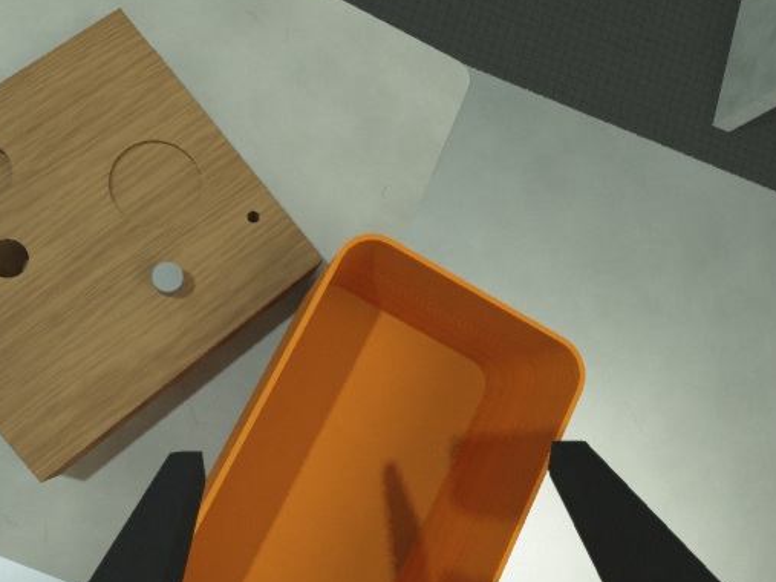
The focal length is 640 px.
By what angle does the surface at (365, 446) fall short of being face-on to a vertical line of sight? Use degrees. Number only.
0
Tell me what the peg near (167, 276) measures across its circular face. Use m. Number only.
0.016
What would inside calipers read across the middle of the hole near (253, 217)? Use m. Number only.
0.007
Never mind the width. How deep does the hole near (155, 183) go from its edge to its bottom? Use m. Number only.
0.004
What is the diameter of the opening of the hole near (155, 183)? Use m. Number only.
0.051
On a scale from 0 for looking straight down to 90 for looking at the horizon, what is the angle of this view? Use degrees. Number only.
19
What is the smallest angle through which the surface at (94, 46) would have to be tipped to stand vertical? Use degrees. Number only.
90
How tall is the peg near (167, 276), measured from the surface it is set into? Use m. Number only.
0.016
